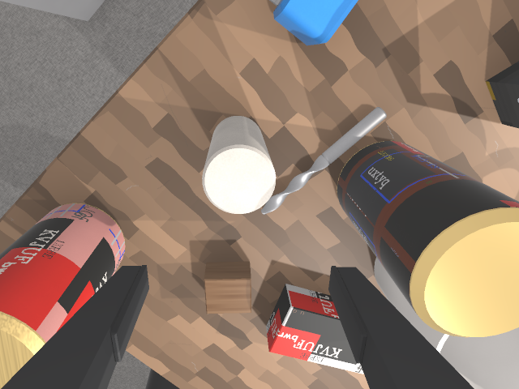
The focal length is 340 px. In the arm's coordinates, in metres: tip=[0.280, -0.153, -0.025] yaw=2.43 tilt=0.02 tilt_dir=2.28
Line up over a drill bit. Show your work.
Drill bit: pixel (328, 156)
Spot straight below the gripper: (237, 210)
Offset right in the image ≈ 0.064 m
Offset up in the image ≈ 0.007 m
Image right, in the arm's axes = (cos(yaw), sin(yaw)) = (cos(2.43), sin(2.43)) = (-0.757, 0.653)
Image up, in the arm's axes = (-sin(yaw), cos(yaw)) = (-0.653, -0.757)
Move = offset right * image right + offset up * image up = 0.064 * (-0.757, 0.653) + 0.007 * (-0.653, -0.757) = (-0.053, 0.036) m
Goal = tip + move = (0.280, -0.153) + (-0.053, 0.036) = (0.227, -0.117) m
Length of the move = sqrt((-0.053)^2 + 0.036^2) = 0.064 m
Lined up before moving (within 0.02 m)? 0.064 >= 0.02, so no
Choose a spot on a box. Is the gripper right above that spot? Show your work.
Box: pixel (309, 330)
Spot straight below the gripper: (237, 210)
Offset right in the image ≈ 0.058 m
Offset up in the image ≈ -0.130 m
Image right, in the arm's axes = (cos(yaw), sin(yaw)) = (cos(2.43), sin(2.43)) = (-0.757, 0.653)
Image up, in the arm's axes = (-sin(yaw), cos(yaw)) = (-0.653, -0.757)
Move = offset right * image right + offset up * image up = 0.058 * (-0.757, 0.653) + (-0.130) * (-0.653, -0.757) = (0.041, 0.136) m
Goal = tip + move = (0.280, -0.153) + (0.041, 0.136) = (0.321, -0.017) m
Length of the move = sqrt(0.041^2 + 0.136^2) = 0.142 m
Lined up (within 0.02 m)? 0.142 >= 0.02, so no
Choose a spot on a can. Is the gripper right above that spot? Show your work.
Can: pixel (453, 241)
Spot straight below the gripper: (237, 210)
Offset right in the image ≈ 0.085 m
Offset up in the image ≈ 0.004 m
Image right, in the arm's axes = (cos(yaw), sin(yaw)) = (cos(2.43), sin(2.43)) = (-0.757, 0.653)
Image up, in the arm's axes = (-sin(yaw), cos(yaw)) = (-0.653, -0.757)
Move = offset right * image right + offset up * image up = 0.085 * (-0.757, 0.653) + 0.004 * (-0.653, -0.757) = (-0.067, 0.052) m
Goal = tip + move = (0.280, -0.153) + (-0.067, 0.052) = (0.213, -0.101) m
Length of the move = sqrt((-0.067)^2 + 0.052^2) = 0.085 m
Lined up (within 0.02 m)? 0.085 >= 0.02, so no
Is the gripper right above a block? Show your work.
Block: pixel (228, 287)
Spot straight below the gripper: (237, 210)
Offset right in the image ≈ -0.006 m
Offset up in the image ≈ -0.092 m
Image right, in the arm's axes = (cos(yaw), sin(yaw)) = (cos(2.43), sin(2.43)) = (-0.757, 0.653)
Image up, in the arm's axes = (-sin(yaw), cos(yaw)) = (-0.653, -0.757)
Move = offset right * image right + offset up * image up = -0.006 * (-0.757, 0.653) + (-0.092) * (-0.653, -0.757) = (0.065, 0.066) m
Goal = tip + move = (0.280, -0.153) + (0.065, 0.066) = (0.345, -0.087) m
Length of the move = sqrt(0.065^2 + 0.066^2) = 0.093 m
Lined up (within 0.02 m)? 0.093 >= 0.02, so no
